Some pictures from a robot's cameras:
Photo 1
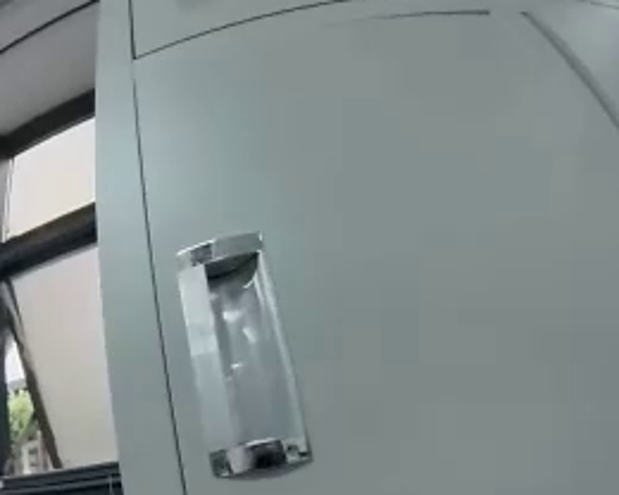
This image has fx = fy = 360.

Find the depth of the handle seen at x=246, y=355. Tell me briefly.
Roughly 14.4 centimetres from the viewpoint.
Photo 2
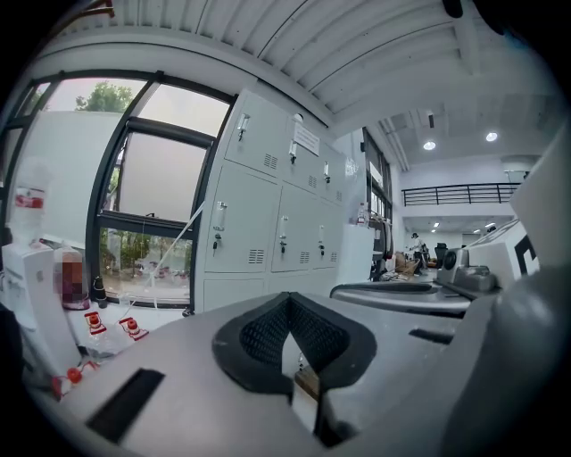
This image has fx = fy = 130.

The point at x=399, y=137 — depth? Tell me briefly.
Roughly 330.8 centimetres from the viewpoint.
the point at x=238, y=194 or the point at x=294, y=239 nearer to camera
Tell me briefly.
the point at x=238, y=194
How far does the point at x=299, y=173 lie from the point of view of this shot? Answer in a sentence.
Its depth is about 71.3 centimetres.
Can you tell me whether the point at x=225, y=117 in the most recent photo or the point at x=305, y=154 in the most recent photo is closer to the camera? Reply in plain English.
Looks like the point at x=305, y=154 in the most recent photo.
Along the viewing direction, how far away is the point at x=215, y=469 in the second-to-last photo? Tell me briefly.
Roughly 12.1 centimetres.
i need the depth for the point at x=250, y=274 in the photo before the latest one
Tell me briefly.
About 16.2 centimetres.
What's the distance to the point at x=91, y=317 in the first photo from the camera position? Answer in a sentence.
That's 102.1 centimetres.
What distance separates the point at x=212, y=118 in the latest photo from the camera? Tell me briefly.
103.2 centimetres.
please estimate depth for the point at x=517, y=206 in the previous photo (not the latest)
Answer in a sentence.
I'd estimate 17.8 centimetres.
